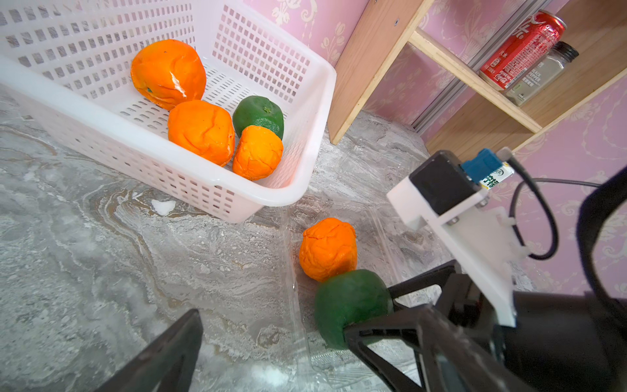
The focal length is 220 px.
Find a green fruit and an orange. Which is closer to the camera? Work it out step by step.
Green fruit: at (353, 298), depth ≈ 18.7 cm
Orange: at (168, 75), depth ≈ 24.6 cm
Comparison: 18.7 < 24.6
Closer: green fruit
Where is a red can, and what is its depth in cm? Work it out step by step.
Location: (538, 33)
Endpoints: (509, 37), (535, 62)
Size in the image = √((535 − 509)² + (62 − 37)²) = 36 px
True size ≈ 6.3 cm
Distance = focal length × true size ÷ size in the image = 220 × 6.3 ÷ 36 = 38.5 cm
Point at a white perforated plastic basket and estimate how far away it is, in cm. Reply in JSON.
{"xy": [75, 42], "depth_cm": 20.6}
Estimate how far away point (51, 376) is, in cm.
13.6
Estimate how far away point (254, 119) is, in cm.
28.4
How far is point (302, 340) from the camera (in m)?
0.215
